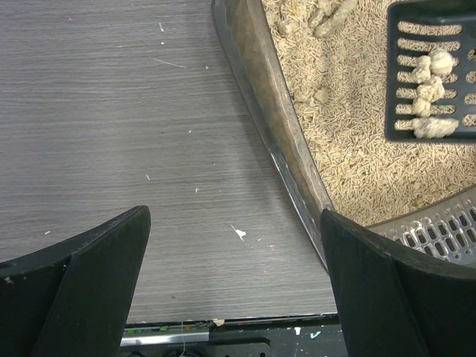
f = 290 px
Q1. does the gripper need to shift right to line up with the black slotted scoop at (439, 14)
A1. yes

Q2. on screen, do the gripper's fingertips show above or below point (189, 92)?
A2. In the photo, the gripper's fingertips are below point (189, 92).

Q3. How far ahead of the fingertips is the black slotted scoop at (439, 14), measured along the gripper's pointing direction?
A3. The black slotted scoop at (439, 14) is 0.132 m ahead.

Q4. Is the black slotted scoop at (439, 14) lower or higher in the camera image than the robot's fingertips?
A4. In the camera image, the black slotted scoop at (439, 14) appears higher than the robot's fingertips.

